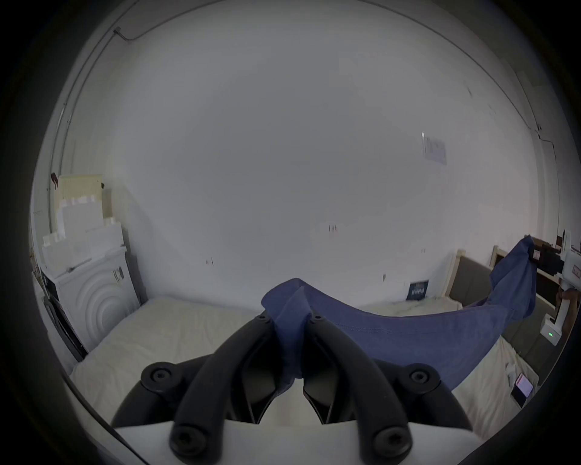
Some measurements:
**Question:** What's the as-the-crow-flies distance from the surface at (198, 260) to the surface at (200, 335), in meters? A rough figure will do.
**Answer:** They're about 0.41 m apart.

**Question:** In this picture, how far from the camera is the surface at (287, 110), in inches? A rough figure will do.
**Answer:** I'd say 28 in.

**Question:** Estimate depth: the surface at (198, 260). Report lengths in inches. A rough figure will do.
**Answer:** The depth is 34 in.

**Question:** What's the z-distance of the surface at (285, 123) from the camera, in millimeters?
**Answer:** That's 723 mm.

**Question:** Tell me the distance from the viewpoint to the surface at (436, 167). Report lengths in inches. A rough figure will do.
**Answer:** Looks like 29 in.

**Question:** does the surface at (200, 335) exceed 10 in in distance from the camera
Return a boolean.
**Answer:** True

